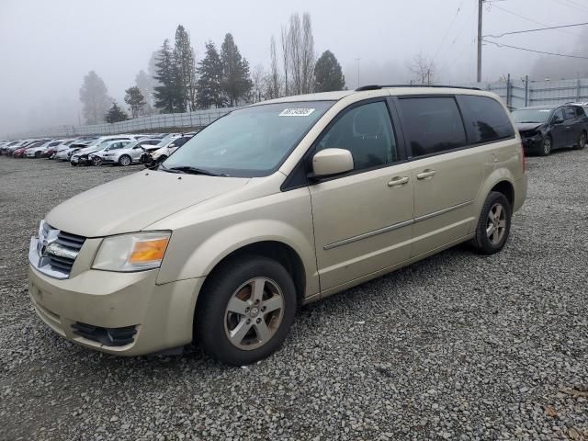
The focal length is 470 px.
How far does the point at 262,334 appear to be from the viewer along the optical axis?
3135 millimetres

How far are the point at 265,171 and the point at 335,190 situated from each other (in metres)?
0.53

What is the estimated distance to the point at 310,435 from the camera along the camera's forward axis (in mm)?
2457

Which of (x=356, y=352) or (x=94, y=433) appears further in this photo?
(x=356, y=352)

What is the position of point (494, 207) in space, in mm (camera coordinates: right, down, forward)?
(2116, -140, 4996)

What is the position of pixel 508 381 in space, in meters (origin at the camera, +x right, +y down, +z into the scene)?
(1.27, 0.96, 2.82)

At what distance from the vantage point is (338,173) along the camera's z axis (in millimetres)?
3252

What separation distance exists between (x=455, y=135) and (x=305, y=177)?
1949 mm

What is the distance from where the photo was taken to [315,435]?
245 centimetres

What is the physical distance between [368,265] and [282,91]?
171 ft

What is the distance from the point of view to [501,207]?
16.6 ft

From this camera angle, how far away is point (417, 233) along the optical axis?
4.07m

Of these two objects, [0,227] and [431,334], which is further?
[0,227]

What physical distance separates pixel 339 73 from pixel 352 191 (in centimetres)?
6226

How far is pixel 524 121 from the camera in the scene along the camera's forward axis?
1523cm

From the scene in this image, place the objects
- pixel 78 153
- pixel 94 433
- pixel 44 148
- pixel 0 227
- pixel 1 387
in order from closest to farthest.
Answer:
pixel 94 433, pixel 1 387, pixel 0 227, pixel 78 153, pixel 44 148

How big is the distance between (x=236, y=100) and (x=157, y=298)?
69283mm

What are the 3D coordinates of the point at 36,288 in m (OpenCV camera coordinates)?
(-1.67, 0.44, 3.07)

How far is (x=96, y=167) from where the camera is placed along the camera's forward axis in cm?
2483

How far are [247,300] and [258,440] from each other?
0.87m

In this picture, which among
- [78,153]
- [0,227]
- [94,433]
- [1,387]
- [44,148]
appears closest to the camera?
[94,433]

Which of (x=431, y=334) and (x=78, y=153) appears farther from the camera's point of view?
(x=78, y=153)

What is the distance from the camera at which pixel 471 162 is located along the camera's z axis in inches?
178
